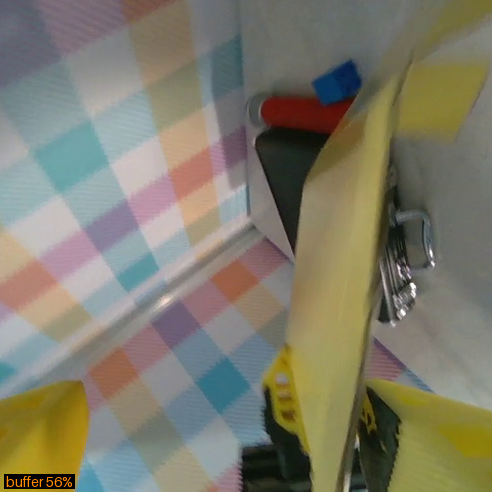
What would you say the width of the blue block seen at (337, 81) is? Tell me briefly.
Around 0.035 m, I'd say.
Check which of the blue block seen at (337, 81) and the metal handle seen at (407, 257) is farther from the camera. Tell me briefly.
the metal handle
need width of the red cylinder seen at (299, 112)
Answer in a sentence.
I'd say 0.041 m.
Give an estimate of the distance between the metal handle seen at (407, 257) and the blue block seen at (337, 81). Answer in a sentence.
It comes to 0.268 m.
